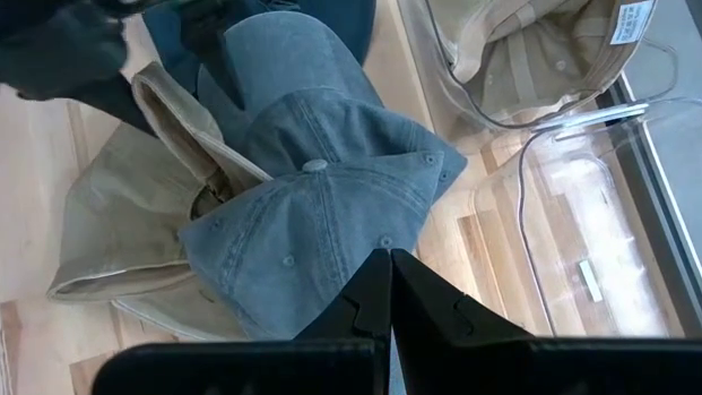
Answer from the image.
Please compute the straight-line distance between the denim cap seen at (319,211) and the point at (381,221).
roughly 39 millimetres
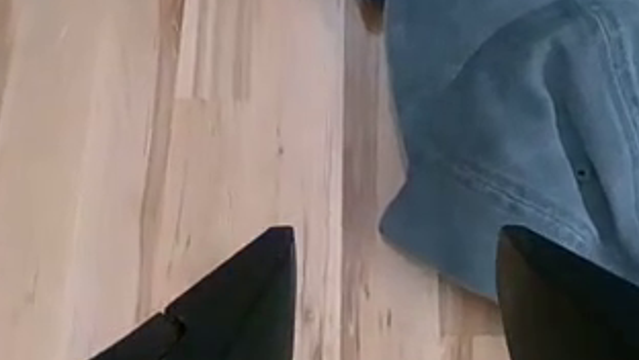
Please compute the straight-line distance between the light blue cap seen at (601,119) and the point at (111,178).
roughly 234 millimetres
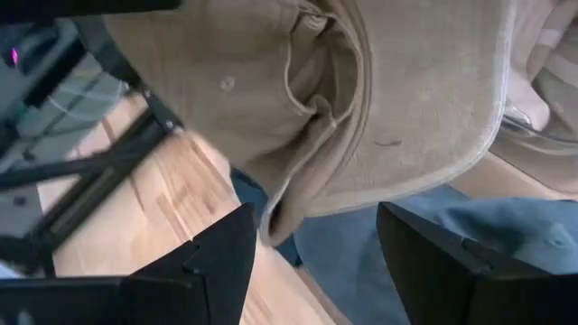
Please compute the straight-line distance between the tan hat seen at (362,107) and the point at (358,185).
roughly 49 millimetres
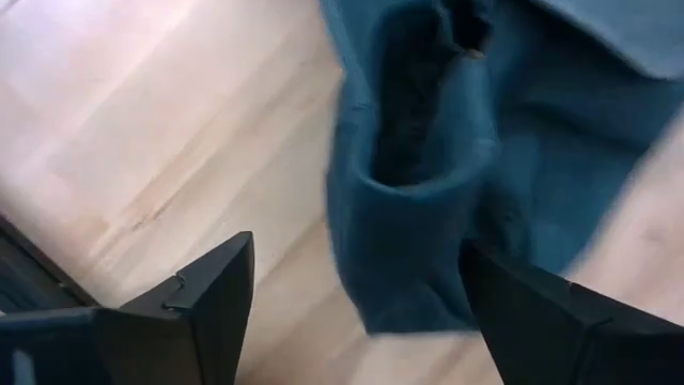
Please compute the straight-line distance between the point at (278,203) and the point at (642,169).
roughly 206 millimetres
